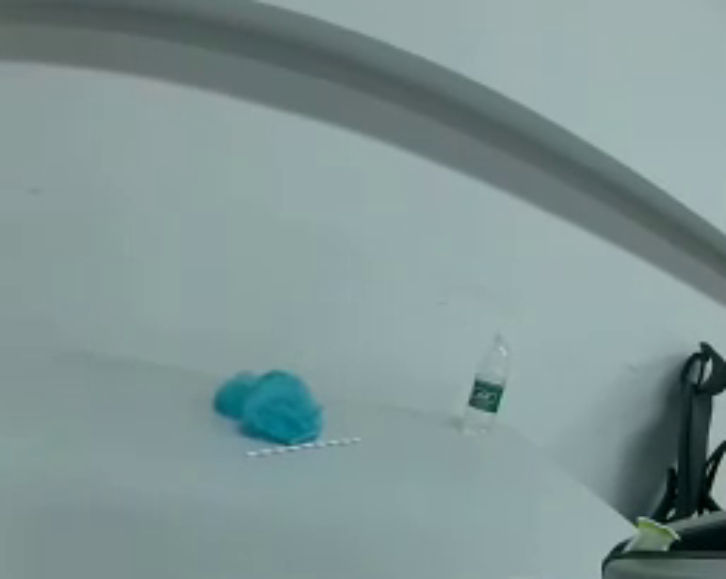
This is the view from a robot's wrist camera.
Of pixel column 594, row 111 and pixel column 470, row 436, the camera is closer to pixel column 470, row 436.
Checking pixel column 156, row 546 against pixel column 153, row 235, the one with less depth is pixel column 156, row 546.
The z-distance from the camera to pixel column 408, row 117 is 101.9 cm.
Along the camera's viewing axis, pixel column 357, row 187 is 100.8 cm out.
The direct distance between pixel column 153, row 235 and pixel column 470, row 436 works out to 78.6 cm.
